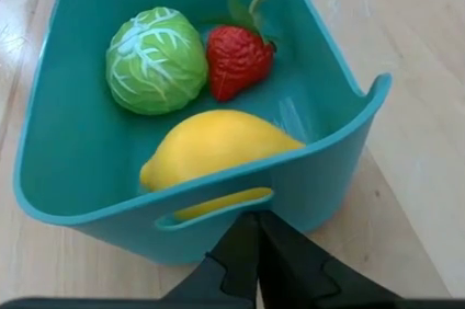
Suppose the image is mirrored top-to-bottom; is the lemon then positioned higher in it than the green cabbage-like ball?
yes
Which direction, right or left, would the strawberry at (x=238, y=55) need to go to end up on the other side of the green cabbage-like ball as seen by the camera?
left
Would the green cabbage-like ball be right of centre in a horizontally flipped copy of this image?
yes
